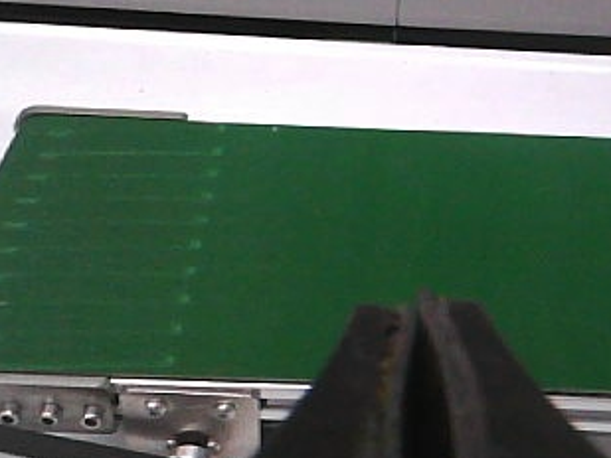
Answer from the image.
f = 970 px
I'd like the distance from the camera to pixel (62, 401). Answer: about 35.9 cm
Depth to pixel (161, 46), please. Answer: about 63.5 cm
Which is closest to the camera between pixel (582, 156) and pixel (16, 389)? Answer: pixel (16, 389)
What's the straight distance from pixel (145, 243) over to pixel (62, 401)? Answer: about 7.6 cm
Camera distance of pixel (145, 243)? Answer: about 40.8 cm
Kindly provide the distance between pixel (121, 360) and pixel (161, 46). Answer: about 31.7 cm
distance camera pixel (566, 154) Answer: about 44.4 cm
